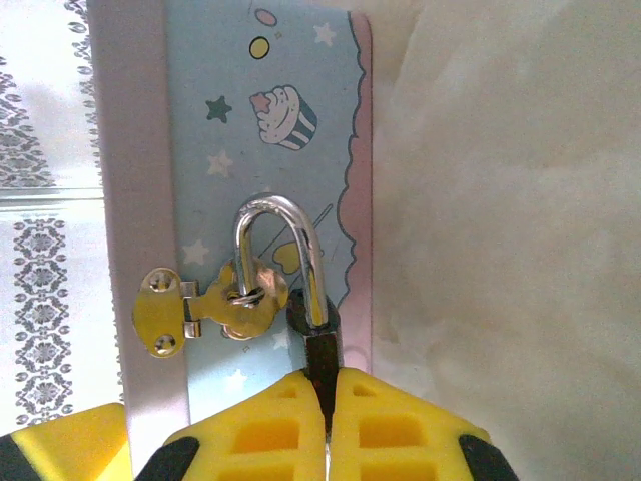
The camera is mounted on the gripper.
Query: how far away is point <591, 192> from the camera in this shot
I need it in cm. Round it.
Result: 7 centimeters
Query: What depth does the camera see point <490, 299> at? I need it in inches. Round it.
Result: 3 inches
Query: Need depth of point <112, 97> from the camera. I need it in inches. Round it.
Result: 3 inches
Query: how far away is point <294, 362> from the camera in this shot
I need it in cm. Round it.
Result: 10 centimeters
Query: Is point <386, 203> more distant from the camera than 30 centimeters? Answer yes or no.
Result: no
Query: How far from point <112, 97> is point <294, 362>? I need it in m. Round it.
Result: 0.07 meters
